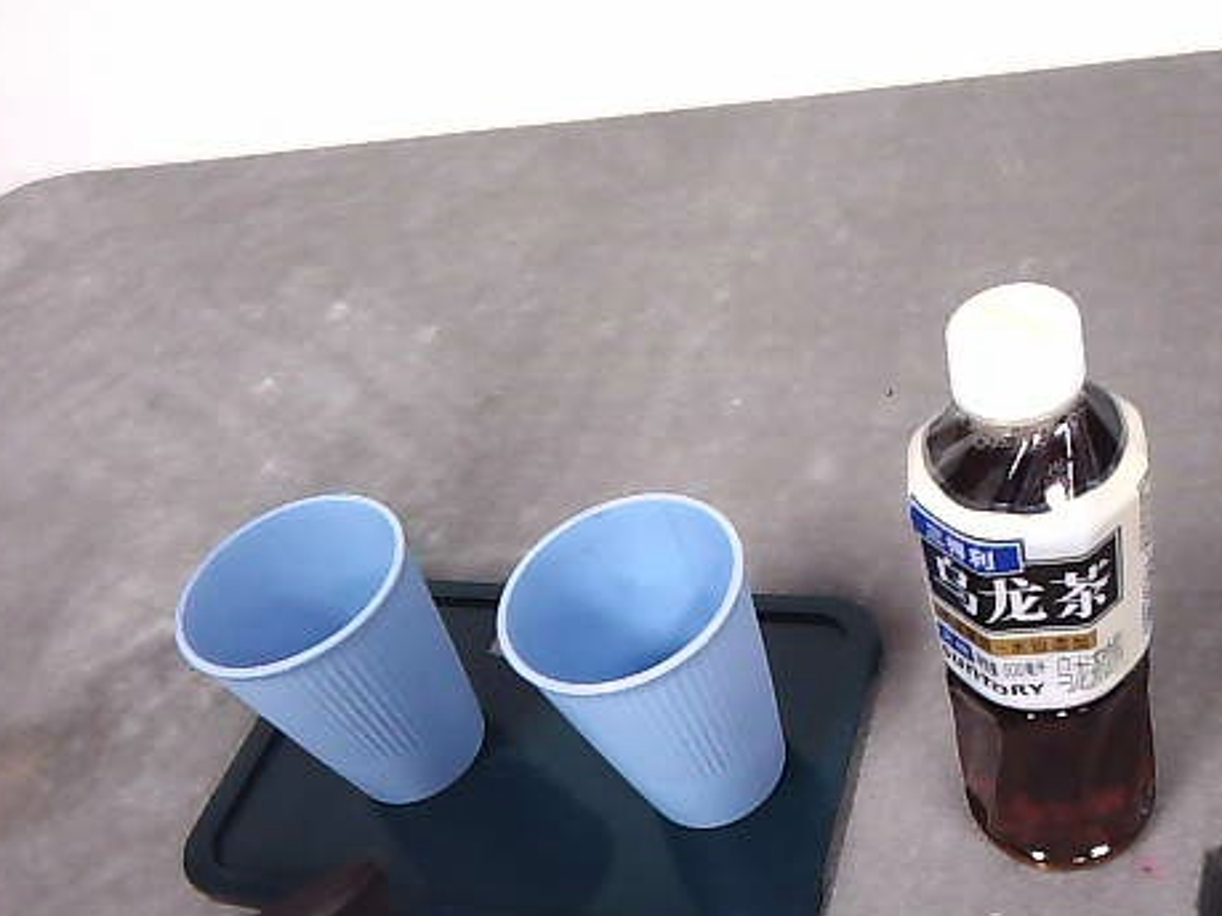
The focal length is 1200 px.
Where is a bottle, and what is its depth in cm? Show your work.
Location: (1028, 472)
Edges: (930, 581), (1148, 570)
Size in pixels = √((1148 − 930)² + (581 − 570)²) = 218 px
Real size ≈ 5.4 cm
Distance = focal length × real size / size in pixels = 1200 × 5.4 / 218 = 29.7 cm
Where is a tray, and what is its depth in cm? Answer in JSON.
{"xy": [539, 853], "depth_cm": 44.7}
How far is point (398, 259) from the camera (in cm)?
74.6
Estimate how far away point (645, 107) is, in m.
0.79
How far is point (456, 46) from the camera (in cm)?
78.4
